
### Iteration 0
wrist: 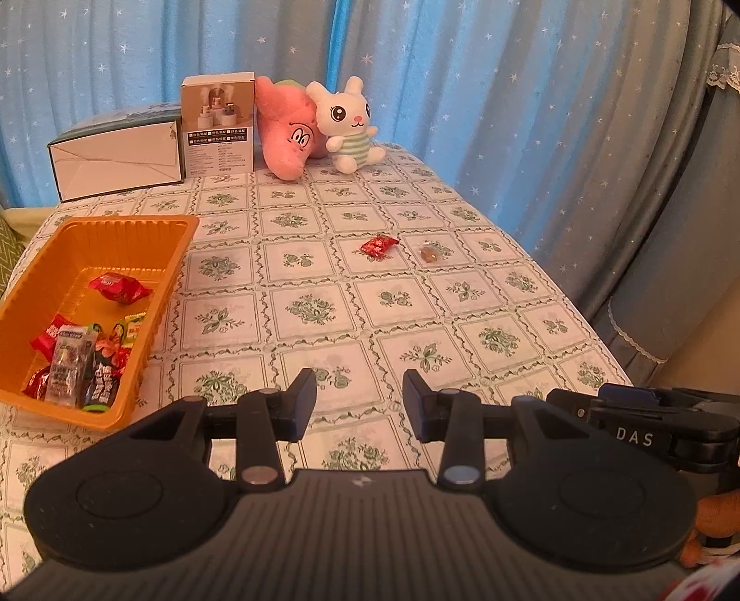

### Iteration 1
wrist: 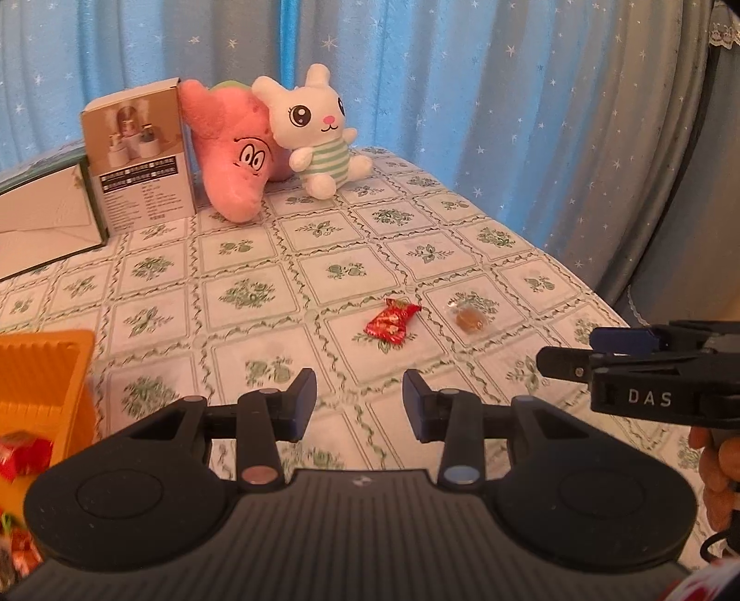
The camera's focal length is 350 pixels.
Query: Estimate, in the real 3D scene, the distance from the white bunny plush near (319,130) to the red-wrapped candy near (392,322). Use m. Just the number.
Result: 0.276
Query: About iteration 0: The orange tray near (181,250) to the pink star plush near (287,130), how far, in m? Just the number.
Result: 0.366
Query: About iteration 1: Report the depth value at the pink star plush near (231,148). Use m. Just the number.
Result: 0.400
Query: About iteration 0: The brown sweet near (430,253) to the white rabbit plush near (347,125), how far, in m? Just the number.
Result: 0.299
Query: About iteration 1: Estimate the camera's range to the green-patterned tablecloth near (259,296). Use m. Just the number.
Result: 0.310
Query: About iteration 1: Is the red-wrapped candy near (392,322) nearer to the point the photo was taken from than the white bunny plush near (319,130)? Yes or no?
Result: yes
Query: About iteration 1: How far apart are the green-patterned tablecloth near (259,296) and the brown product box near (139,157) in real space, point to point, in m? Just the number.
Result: 0.252
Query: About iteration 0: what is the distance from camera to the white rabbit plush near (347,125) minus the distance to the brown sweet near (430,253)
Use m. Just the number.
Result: 0.110
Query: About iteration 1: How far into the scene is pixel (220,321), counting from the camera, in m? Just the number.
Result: 0.284
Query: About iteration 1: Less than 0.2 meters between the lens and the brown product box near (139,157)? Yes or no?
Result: no
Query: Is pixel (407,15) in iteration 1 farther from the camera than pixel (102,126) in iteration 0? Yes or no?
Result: yes
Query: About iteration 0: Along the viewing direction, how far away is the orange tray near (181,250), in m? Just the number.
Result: 0.319
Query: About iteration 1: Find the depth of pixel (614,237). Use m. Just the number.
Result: 0.888
